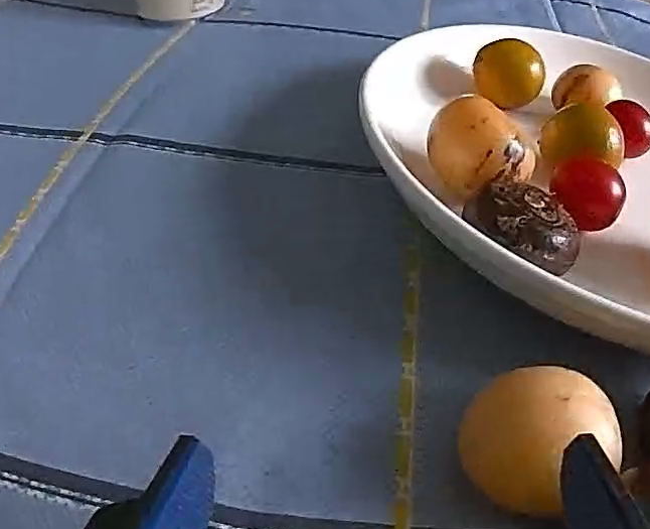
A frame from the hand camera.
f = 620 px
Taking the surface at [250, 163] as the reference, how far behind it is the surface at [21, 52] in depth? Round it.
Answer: approx. 7 centimetres
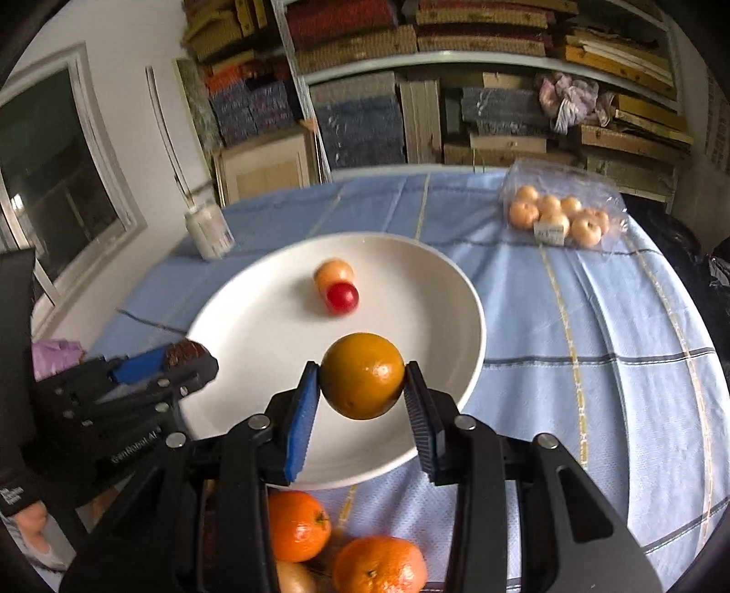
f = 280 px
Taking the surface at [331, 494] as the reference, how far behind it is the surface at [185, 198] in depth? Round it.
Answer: approx. 106 centimetres
